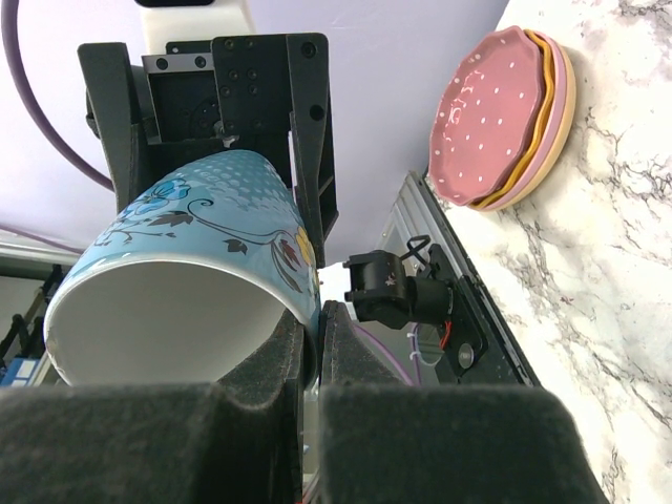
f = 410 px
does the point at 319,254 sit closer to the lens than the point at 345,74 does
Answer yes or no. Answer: yes
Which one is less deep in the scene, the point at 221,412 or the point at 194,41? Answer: The point at 221,412, I think.
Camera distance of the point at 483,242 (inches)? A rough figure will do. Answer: It's roughly 21 inches from the lens.
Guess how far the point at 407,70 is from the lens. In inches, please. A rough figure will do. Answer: That's 25 inches.
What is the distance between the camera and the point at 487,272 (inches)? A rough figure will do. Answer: That's 20 inches.
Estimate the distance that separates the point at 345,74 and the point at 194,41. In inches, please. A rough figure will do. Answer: 19 inches or so.
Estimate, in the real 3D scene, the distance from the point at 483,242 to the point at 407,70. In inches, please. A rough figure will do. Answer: Approximately 12 inches.
